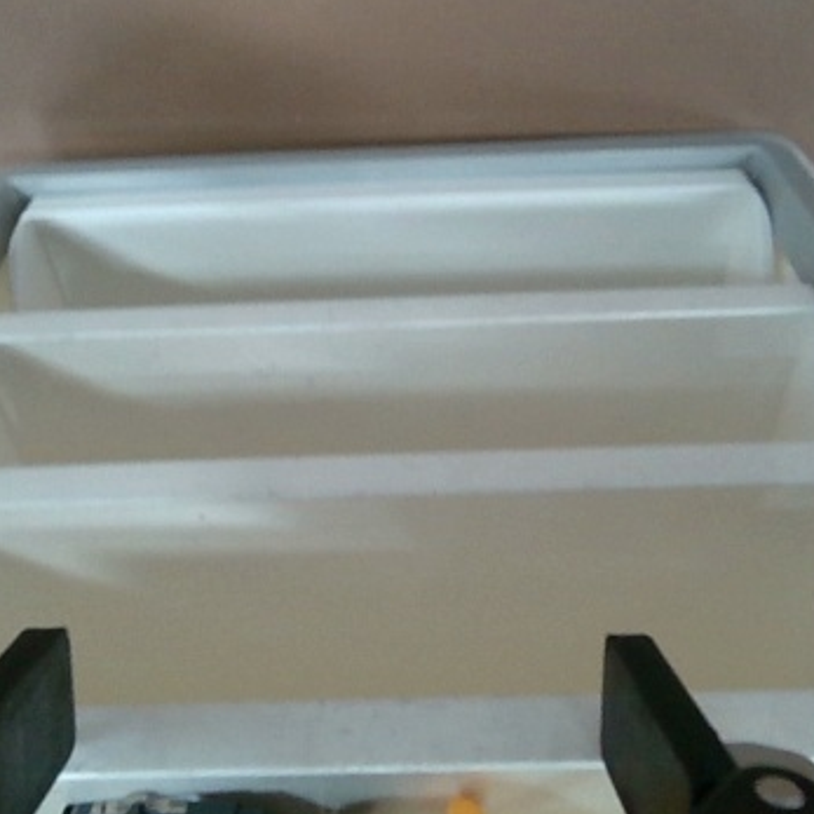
Q: What distance is the top drawer at (414, 733) from the robot's fingertips?
A: 0.6 inches
